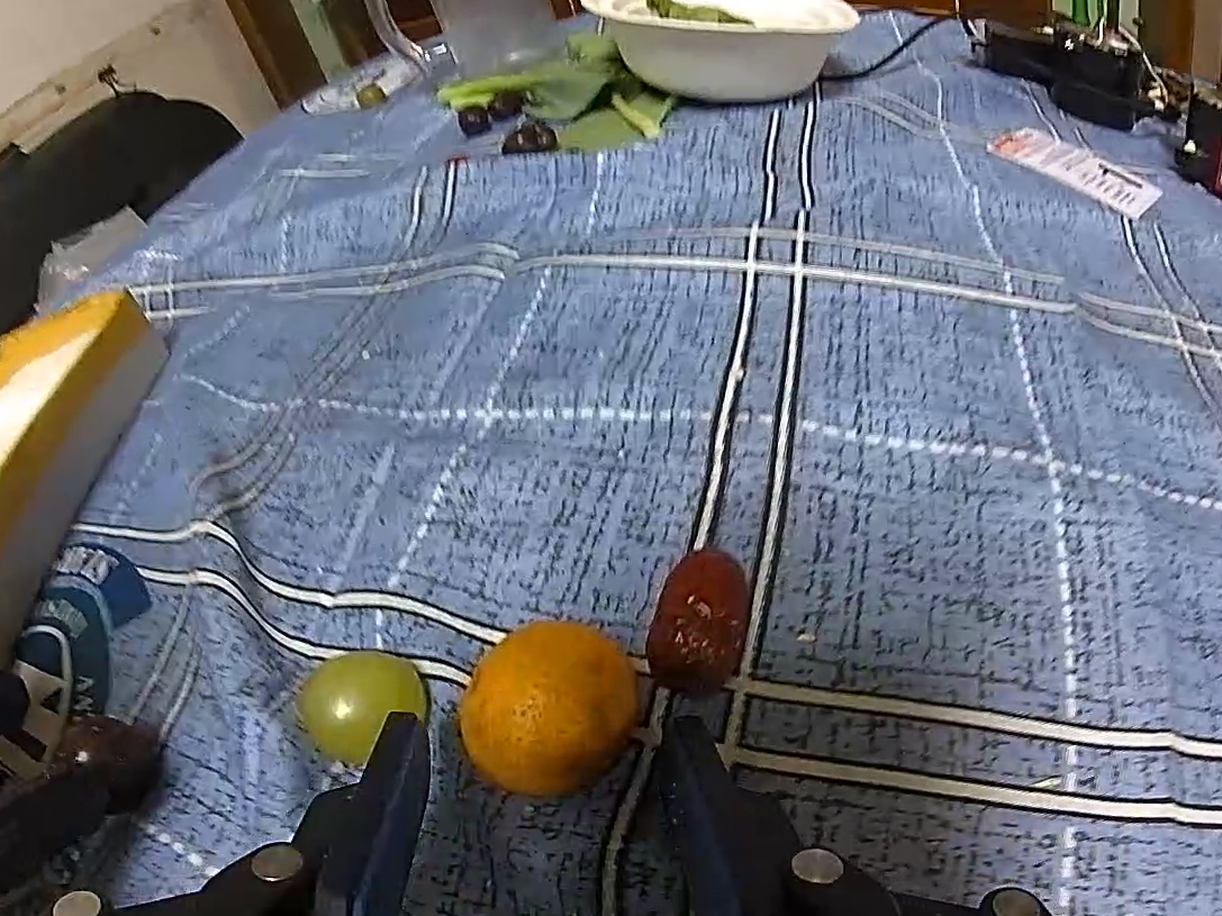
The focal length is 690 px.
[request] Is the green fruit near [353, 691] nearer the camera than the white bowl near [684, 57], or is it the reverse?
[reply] the green fruit
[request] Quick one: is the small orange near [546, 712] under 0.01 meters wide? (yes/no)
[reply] no
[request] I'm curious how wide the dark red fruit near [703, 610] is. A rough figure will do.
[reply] about 0.02 meters
